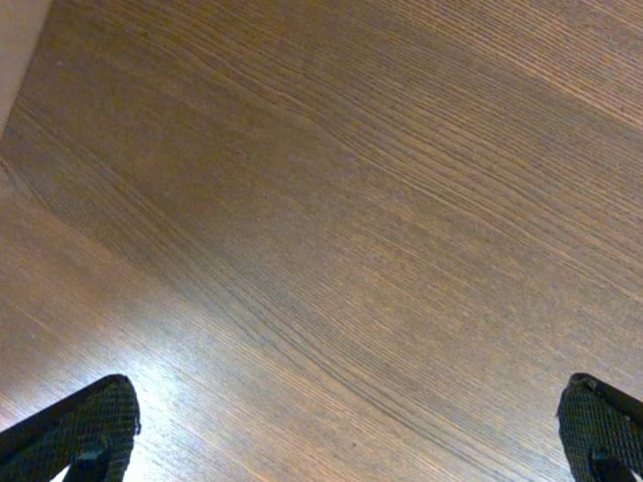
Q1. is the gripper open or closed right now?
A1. it's open, with the two fingers wide apart.

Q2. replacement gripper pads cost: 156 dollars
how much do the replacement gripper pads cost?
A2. they cost 156 dollars.

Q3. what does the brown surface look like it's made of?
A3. it looks like wood, or something with a wood-grain finish.

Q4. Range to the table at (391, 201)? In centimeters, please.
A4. Roughly 32.9 centimeters.

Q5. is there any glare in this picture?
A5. yes, there's a bright patch of glare toward the bottom left.

